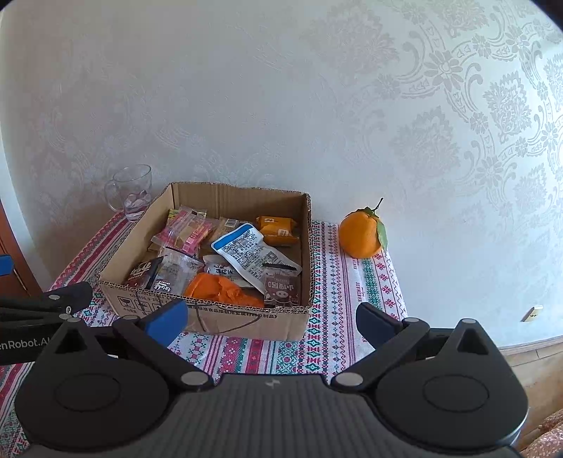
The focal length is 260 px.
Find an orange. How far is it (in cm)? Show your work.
Location: (364, 234)
Edge pixels: (360, 209), (365, 259)
Apparent size = sqrt((365 - 360)^2 + (259 - 209)^2) = 50 px
Physical size: about 8.4 cm
Distance from the camera = focal length * physical size / apparent size = 260 * 8.4 / 50 = 43.7 cm
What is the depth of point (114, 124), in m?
0.433
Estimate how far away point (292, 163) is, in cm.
45.8
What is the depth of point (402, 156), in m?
0.422
